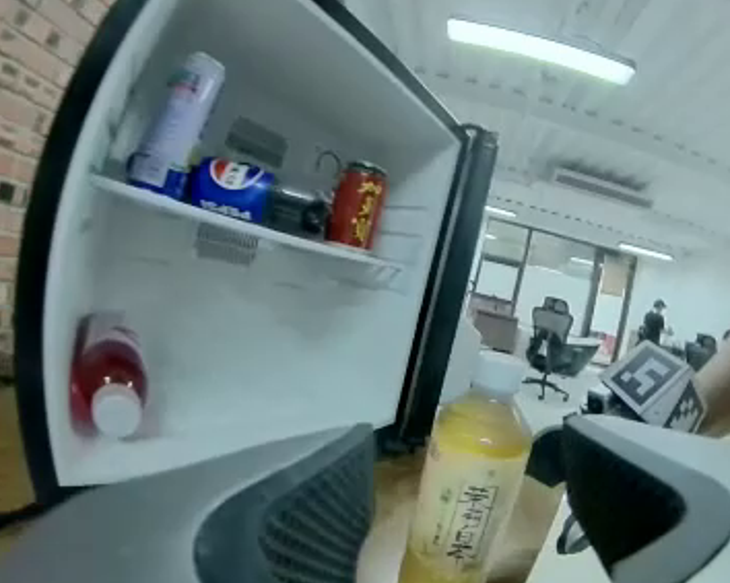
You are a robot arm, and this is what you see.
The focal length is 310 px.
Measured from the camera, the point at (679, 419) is 157 mm away.
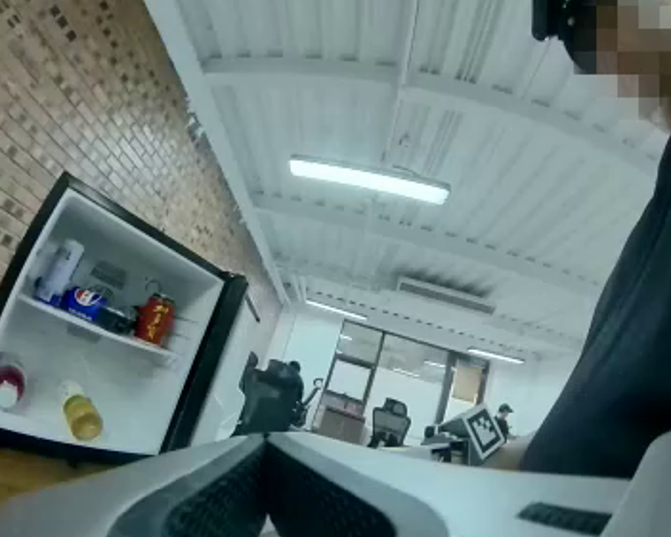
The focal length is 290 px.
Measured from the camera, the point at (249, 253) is 3899 mm away.
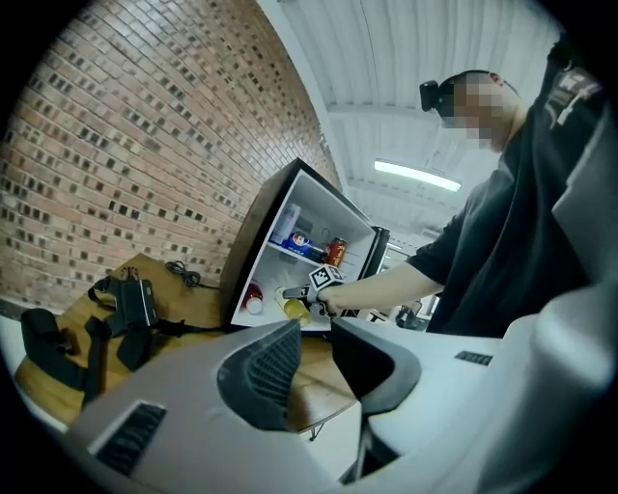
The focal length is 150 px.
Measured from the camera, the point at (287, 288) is 627 mm away.
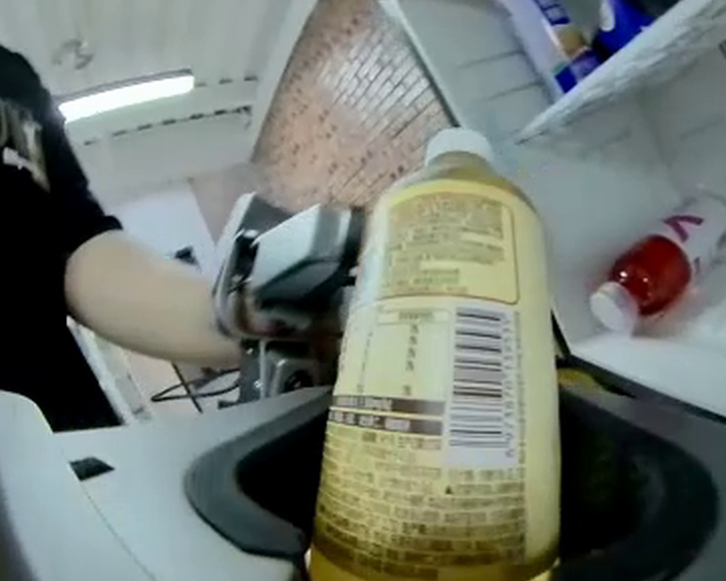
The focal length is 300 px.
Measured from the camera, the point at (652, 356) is 178 mm away.
